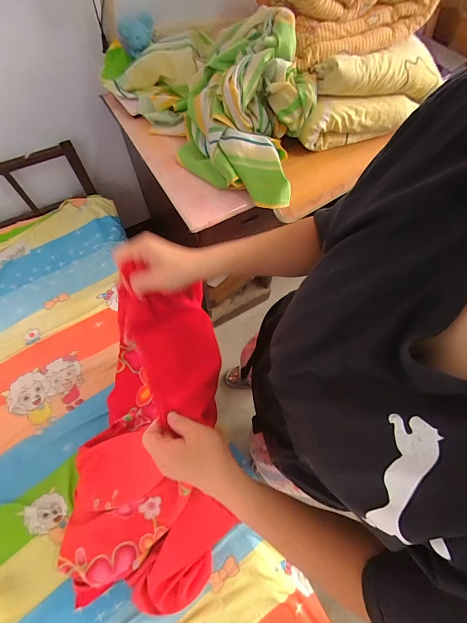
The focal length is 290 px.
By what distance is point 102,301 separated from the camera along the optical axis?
1071 mm

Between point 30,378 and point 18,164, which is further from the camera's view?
point 18,164

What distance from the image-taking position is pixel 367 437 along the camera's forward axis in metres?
0.234

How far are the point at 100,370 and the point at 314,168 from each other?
936 mm

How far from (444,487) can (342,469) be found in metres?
0.079

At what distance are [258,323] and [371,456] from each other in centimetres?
144.5

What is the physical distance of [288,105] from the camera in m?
0.760

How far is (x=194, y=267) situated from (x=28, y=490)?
87.9 cm

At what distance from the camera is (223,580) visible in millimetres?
756

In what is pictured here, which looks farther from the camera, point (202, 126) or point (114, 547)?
point (202, 126)

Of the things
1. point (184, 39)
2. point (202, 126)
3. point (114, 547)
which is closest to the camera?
point (114, 547)

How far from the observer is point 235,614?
0.728 metres

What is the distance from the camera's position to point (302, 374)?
0.298 meters

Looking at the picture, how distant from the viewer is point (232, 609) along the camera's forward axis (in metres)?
0.730

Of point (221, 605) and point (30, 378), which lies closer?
point (221, 605)

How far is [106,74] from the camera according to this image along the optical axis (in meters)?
0.951

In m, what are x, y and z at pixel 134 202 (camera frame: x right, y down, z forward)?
(-0.561, -0.616, 1.651)

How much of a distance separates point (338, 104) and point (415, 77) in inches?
9.15

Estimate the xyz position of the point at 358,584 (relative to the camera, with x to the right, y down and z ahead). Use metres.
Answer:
(0.128, 0.280, 0.299)

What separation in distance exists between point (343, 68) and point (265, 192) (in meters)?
0.337

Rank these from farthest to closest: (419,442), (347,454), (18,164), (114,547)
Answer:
1. (18,164)
2. (114,547)
3. (347,454)
4. (419,442)

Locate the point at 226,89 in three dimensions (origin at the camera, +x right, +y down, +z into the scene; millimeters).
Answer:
(-18, -548, 721)

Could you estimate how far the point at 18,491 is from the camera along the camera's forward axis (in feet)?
2.686
